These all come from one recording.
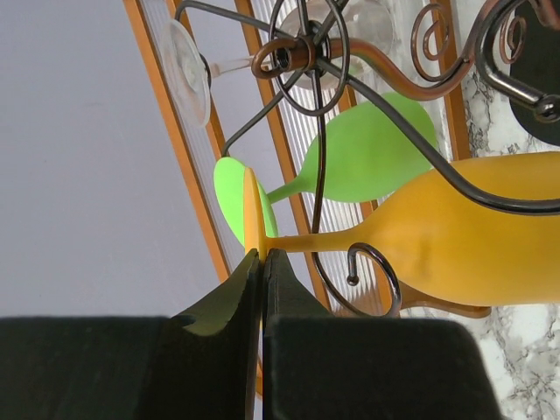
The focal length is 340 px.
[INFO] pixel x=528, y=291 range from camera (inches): 6
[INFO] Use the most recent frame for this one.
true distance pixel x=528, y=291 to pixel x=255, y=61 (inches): 6
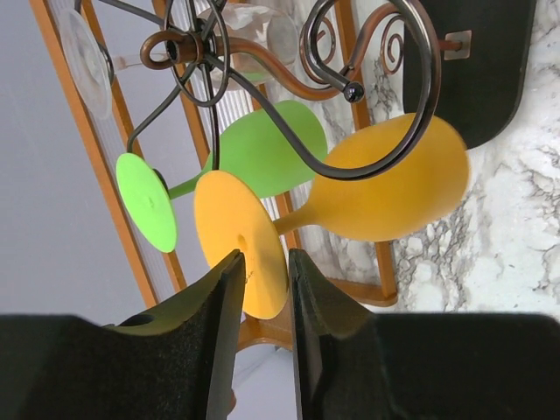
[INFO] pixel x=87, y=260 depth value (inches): 21
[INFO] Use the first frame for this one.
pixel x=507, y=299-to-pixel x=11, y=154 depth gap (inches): 11
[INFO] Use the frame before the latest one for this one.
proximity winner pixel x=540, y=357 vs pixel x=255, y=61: pixel x=255, y=61
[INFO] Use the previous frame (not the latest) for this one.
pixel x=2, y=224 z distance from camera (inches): 17
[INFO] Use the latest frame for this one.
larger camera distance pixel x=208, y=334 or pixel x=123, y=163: pixel x=123, y=163
